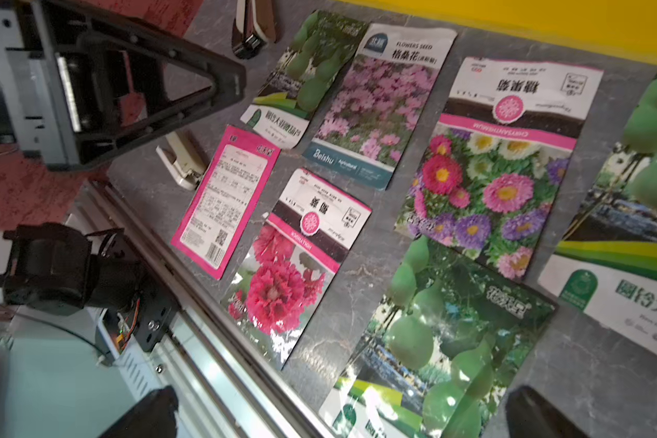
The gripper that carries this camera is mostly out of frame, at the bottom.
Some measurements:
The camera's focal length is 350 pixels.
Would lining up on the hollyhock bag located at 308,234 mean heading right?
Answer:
no
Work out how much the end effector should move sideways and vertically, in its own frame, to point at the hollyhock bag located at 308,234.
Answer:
left 1.2 inches, then down 3.9 inches
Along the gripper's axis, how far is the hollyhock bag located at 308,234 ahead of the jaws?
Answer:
10.2 inches
